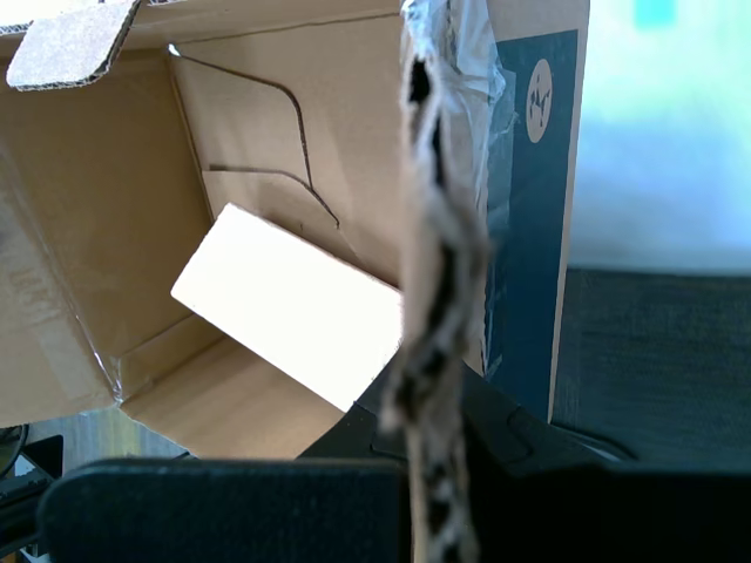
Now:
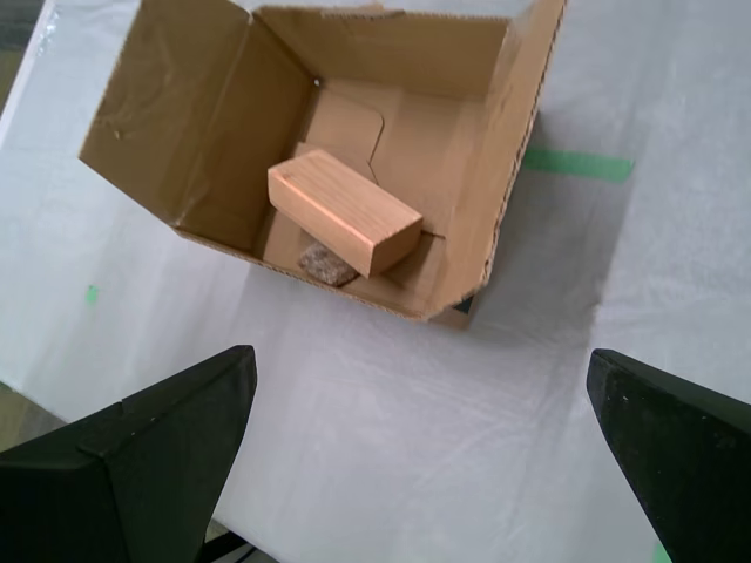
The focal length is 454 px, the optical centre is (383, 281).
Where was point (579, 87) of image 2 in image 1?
out of view
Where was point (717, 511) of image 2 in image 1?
on the gripper
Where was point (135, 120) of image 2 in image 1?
out of view
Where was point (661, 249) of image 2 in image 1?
out of view
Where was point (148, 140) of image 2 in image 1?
out of view
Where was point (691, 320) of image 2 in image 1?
out of view
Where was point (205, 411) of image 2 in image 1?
on the gripper
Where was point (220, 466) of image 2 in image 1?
on the gripper
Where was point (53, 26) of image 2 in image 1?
out of view
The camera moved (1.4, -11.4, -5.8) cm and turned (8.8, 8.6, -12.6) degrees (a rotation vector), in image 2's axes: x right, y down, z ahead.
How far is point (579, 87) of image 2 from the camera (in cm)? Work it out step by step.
Same point in image 1: out of view, so can't triangulate
Depth by eye ≈ 36.2 cm
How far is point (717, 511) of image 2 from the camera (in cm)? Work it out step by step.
Same point in image 1: it moves with the camera, so can't triangulate
Depth by eye ≈ 7.0 cm
